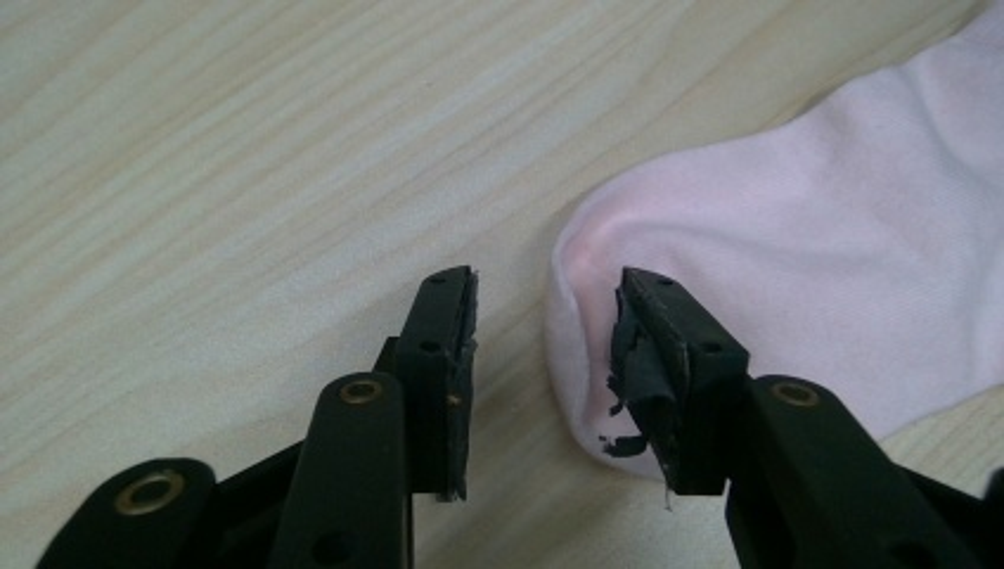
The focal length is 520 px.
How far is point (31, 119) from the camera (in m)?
0.134
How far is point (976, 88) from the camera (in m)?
0.138
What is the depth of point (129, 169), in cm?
13.0
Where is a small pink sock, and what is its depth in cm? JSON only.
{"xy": [820, 224], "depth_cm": 10.9}
